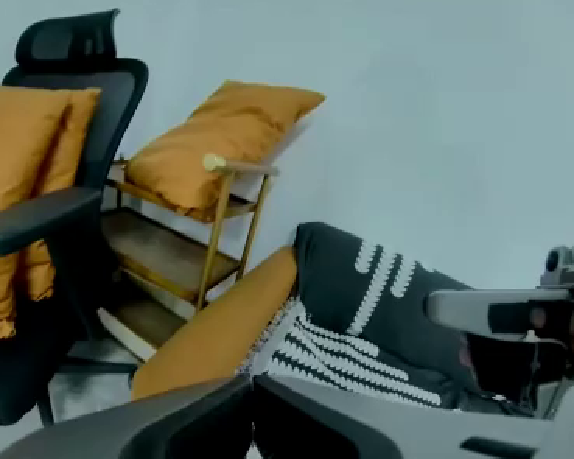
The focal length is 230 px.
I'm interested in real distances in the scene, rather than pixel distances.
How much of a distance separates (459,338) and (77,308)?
100.7 cm

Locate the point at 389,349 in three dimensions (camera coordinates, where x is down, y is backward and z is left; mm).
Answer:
(366, -672, -337)

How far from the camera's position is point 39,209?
0.649 ft

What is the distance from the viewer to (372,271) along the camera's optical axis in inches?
27.16

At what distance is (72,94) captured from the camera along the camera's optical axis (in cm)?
33.9

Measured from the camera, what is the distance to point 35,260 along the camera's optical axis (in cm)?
32.2

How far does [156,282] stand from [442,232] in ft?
2.748

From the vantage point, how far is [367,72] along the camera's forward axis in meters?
0.649

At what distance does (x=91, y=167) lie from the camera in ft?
1.413

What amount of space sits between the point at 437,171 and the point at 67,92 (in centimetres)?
93.5

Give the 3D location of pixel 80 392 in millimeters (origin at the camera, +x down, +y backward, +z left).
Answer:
(538, -481, 681)

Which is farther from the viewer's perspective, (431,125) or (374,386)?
(431,125)

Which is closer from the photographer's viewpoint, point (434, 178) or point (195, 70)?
point (434, 178)

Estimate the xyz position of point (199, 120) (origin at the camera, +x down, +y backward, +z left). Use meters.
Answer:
(-0.304, -0.594, 0.227)

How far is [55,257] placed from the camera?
9.70 inches

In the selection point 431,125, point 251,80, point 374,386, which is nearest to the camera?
point 374,386

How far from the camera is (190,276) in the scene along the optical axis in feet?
1.994

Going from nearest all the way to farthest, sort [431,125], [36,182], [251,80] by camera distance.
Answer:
1. [36,182]
2. [431,125]
3. [251,80]

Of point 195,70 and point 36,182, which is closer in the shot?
point 36,182

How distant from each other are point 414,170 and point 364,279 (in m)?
0.352

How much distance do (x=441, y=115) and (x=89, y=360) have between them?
4.324ft

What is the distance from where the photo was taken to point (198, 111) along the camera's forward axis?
0.668 metres

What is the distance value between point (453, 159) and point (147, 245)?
98.3cm
